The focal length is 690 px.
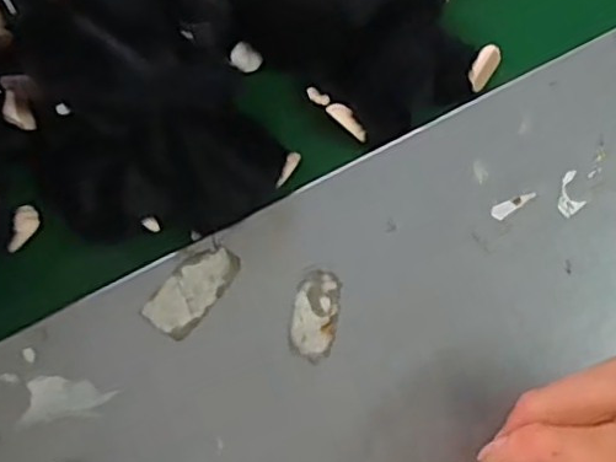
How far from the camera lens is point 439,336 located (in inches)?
12.62

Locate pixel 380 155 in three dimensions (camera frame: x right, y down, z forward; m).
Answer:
(0.038, -0.038, 0.347)

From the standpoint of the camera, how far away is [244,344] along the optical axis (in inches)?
13.58

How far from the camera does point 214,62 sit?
0.359 metres

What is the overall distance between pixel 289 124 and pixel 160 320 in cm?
12.3

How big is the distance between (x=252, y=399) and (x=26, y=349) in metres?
0.112

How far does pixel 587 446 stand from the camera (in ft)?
0.636

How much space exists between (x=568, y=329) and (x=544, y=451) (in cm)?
11.9

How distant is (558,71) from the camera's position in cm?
33.9

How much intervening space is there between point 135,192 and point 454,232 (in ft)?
0.504

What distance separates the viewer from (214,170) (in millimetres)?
351

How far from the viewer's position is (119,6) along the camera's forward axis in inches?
14.11

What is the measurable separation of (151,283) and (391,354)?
0.123 m

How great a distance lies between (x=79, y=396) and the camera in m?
0.355

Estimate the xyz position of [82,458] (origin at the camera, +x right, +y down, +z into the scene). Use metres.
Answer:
(-0.099, 0.105, 0.349)

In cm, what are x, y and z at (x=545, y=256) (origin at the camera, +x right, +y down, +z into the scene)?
(11.5, 1.2, 32.0)

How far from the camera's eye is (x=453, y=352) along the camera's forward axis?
0.317 metres

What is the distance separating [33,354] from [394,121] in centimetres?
20.8
